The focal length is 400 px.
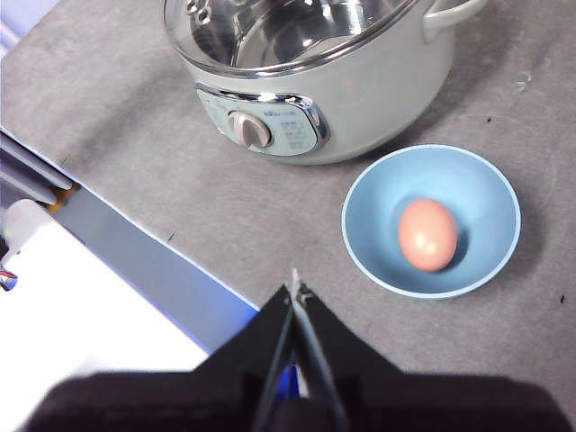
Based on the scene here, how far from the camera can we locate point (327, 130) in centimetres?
32.8

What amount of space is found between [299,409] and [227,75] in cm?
28.5

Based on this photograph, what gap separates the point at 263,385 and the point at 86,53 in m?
0.69

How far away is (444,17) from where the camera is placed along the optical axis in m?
0.29

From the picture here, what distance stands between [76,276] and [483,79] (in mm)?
460

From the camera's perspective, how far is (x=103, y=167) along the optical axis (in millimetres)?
498

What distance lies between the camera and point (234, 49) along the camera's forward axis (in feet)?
1.31

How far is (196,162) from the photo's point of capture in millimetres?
458

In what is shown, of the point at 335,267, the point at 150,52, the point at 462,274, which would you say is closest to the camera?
the point at 462,274

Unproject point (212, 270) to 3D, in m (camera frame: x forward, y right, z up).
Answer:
(0.388, -0.079, -0.053)

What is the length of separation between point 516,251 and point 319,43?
0.30m

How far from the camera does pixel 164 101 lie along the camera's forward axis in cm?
52.1

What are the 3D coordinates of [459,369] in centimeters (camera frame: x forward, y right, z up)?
(29.0, 11.7, -11.0)

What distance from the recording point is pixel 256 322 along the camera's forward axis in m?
0.10

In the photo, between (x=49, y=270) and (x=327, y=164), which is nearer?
(x=327, y=164)

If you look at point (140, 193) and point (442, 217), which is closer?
point (442, 217)

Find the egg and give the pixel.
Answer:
(427, 234)

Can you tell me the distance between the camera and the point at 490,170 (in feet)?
0.96
